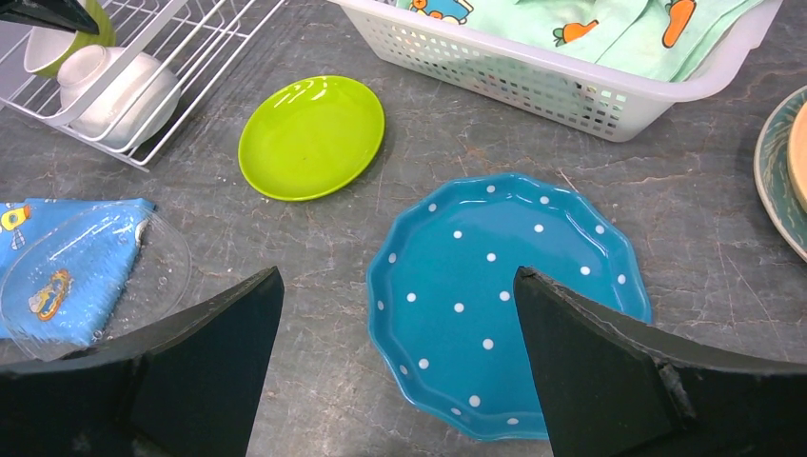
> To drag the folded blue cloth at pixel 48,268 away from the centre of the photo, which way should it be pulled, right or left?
Left
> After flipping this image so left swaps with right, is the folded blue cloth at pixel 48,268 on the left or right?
Right
